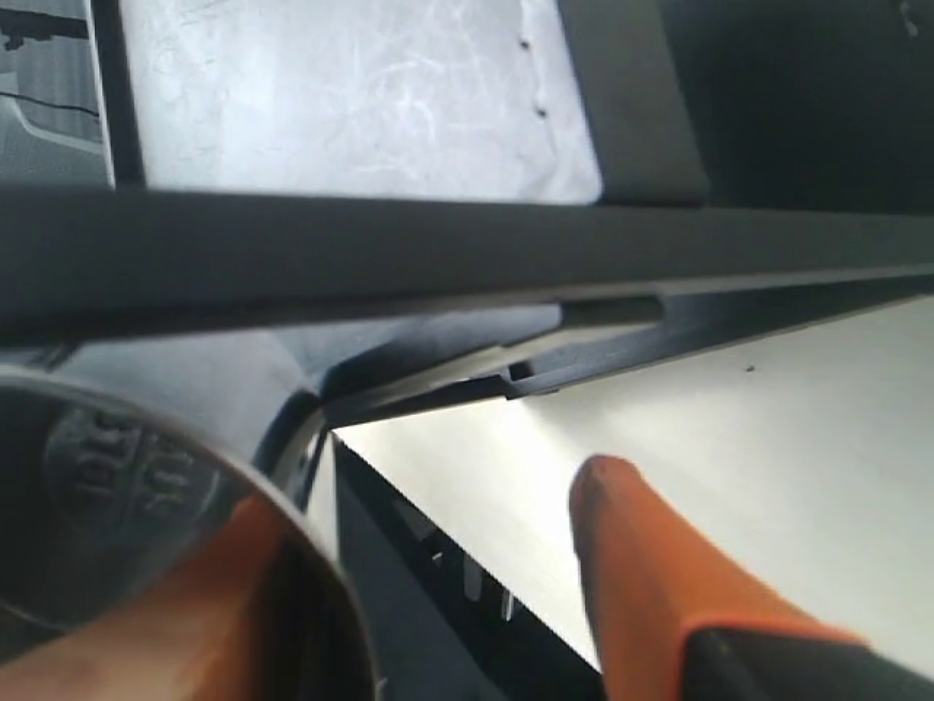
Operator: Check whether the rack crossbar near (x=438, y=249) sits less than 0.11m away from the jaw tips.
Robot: yep
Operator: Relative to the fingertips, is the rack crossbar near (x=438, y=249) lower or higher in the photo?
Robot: higher
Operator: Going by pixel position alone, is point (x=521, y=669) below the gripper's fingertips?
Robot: yep
